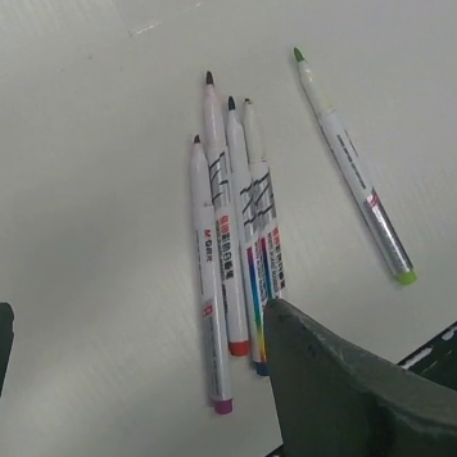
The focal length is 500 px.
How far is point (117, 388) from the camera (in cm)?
23.2
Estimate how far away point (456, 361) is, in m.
0.28
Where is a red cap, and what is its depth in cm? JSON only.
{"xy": [239, 349], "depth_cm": 23.8}
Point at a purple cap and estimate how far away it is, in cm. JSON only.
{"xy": [222, 405], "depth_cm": 23.9}
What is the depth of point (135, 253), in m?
0.23
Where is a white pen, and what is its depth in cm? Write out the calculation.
Pixel: (216, 150)
Endpoints: (207, 73), (242, 356)
Apparent size = √((242 − 207)² + (356 − 73)²) = 285 px
Actual size ≈ 13.5 cm
Depth = focal length × actual size ÷ apparent size = 500 × 13.5 ÷ 285 = 23.7 cm
